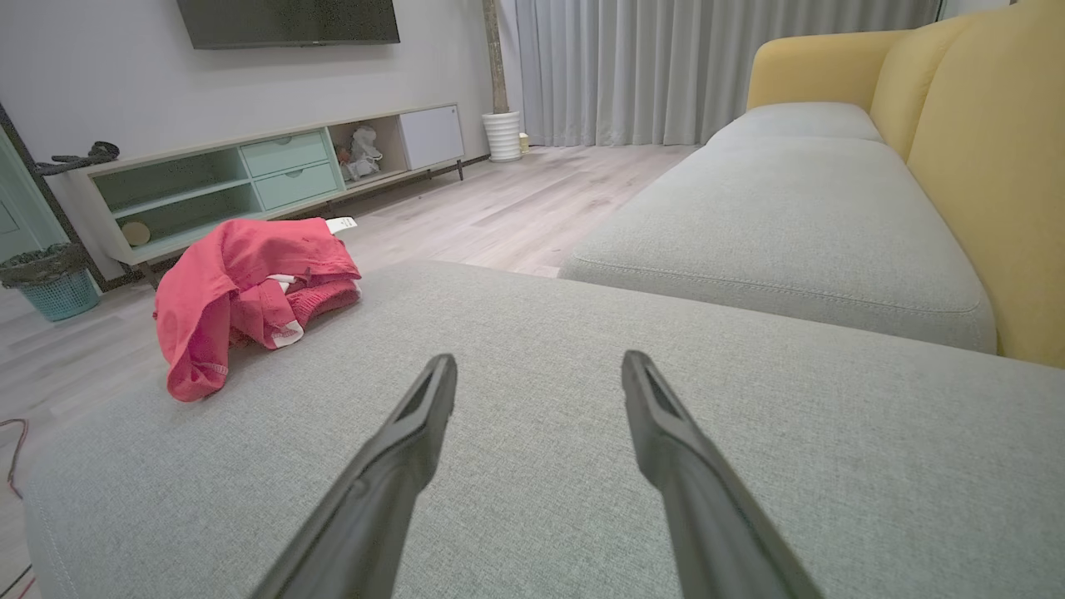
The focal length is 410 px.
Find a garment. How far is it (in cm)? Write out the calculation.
Location: (246, 292)
Edges: (213, 230), (285, 346)
Span in the image = √((285 - 213)² + (346 - 230)²) = 137 px
Real span ≈ 13.5 cm
Distance = focal length × real span / span in the image = 410 × 13.5 / 137 = 40.4 cm
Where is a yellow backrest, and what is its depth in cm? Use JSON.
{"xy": [981, 167], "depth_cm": 61.4}
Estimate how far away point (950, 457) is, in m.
0.218
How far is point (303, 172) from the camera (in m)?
2.032
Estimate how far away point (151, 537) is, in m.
0.253
